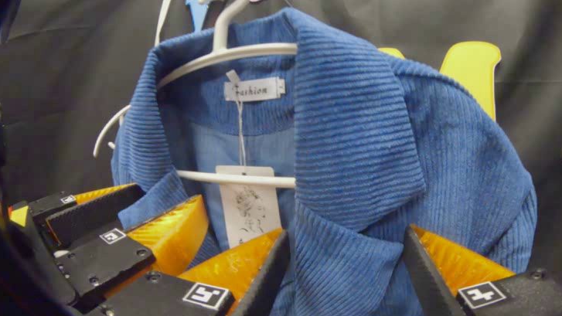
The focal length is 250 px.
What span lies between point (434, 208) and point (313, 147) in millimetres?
81

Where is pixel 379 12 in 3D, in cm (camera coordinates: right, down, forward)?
(23.1, -42.4, 49.3)

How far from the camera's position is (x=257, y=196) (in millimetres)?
203

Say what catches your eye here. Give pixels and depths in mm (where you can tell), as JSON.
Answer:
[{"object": "white hanger", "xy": [219, 56]}, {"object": "blue corduroy jacket", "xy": [389, 161], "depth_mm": 124}, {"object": "paper tag", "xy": [249, 212], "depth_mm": 209}]

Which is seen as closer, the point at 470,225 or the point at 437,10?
the point at 470,225

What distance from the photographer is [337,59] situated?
11.6 centimetres

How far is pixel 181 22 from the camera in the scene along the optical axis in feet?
2.870

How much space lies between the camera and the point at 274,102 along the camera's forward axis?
0.182 meters

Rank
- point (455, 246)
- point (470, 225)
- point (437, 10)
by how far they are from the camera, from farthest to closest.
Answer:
point (437, 10) → point (470, 225) → point (455, 246)

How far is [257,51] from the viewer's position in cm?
15.6

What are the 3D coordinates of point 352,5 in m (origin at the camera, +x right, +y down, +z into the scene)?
(0.166, -0.465, 0.528)

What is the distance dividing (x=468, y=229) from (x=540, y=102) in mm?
542

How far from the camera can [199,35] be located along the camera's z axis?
0.559 ft

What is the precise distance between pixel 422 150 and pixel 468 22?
56.3 centimetres

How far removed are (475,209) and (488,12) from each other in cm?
61.9

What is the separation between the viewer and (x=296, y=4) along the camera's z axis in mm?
611

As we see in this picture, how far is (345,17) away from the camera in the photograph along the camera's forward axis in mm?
544

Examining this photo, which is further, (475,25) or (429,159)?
(475,25)
